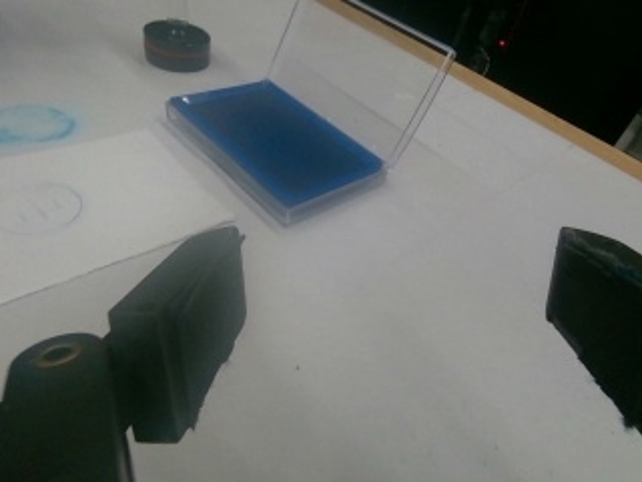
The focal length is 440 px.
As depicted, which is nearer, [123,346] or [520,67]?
[123,346]

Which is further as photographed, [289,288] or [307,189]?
[307,189]

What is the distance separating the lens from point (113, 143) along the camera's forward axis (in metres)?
0.289

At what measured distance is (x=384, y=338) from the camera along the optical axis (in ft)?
0.684

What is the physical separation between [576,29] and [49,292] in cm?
183.9

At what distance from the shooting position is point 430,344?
0.687ft

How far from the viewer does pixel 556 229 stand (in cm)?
29.5

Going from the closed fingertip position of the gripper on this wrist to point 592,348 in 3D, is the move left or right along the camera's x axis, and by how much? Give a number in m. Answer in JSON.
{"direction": "right", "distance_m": 0.032}

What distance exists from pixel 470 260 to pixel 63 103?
0.955 feet

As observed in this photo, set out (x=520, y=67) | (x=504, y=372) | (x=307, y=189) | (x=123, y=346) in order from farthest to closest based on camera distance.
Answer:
(x=520, y=67) → (x=307, y=189) → (x=504, y=372) → (x=123, y=346)

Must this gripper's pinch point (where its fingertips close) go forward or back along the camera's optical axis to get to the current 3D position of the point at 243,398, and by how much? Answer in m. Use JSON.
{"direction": "forward", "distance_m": 0.067}

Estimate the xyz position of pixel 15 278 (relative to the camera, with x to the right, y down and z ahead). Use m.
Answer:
(-0.135, 0.017, 0.206)

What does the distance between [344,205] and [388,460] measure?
155mm

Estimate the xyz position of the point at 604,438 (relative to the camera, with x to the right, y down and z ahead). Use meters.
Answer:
(0.128, 0.089, 0.184)

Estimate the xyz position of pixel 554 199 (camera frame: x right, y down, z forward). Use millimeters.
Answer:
(182, -32, 323)

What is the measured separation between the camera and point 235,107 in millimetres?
317

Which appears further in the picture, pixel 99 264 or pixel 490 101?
pixel 490 101

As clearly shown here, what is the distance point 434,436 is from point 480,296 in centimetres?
9.0

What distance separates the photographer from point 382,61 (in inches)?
11.56

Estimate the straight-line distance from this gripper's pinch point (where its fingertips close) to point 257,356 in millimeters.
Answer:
104

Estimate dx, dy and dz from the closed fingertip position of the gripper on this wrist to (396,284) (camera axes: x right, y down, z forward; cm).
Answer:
(2.2, 1.7, 12.4)

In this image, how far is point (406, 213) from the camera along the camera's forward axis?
282 mm

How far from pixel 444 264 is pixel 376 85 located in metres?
0.136

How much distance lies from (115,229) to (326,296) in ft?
0.374

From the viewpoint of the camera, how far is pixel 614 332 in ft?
0.236

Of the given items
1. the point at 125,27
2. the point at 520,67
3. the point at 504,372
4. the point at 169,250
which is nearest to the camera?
the point at 504,372

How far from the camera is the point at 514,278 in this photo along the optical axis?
0.253 m
